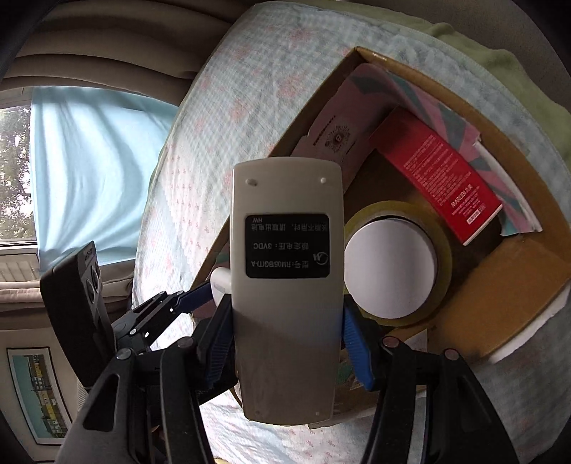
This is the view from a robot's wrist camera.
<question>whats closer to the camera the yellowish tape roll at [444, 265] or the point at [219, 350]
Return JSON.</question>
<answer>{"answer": "point at [219, 350]"}</answer>
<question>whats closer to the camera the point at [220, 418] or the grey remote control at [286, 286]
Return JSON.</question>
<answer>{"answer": "grey remote control at [286, 286]"}</answer>
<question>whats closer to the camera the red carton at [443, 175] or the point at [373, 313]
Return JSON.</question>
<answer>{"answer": "red carton at [443, 175]"}</answer>
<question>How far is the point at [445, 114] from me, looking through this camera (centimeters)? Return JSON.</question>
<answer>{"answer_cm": 7.4}</answer>
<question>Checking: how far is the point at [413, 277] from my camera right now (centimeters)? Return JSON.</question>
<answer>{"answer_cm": 12.1}</answer>
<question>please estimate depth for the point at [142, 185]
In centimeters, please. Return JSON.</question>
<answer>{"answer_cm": 87.7}</answer>
